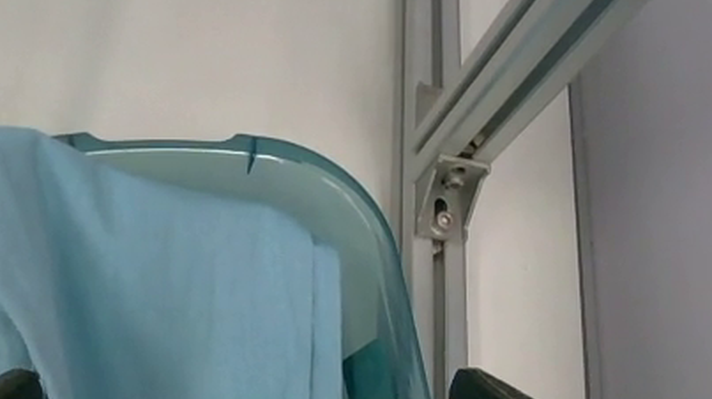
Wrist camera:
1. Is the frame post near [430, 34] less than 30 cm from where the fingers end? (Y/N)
N.
